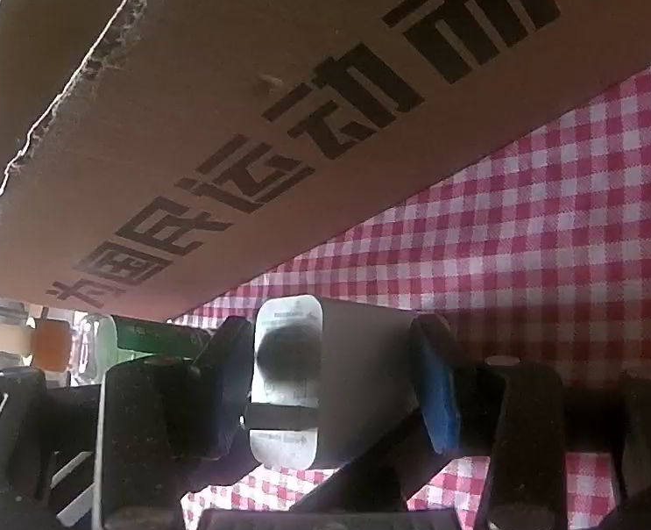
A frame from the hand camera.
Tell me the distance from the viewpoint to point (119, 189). It's about 160 mm away.
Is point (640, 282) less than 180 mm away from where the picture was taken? yes
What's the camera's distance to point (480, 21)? Depth: 113 mm.
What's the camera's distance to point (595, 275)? 140 mm or so.
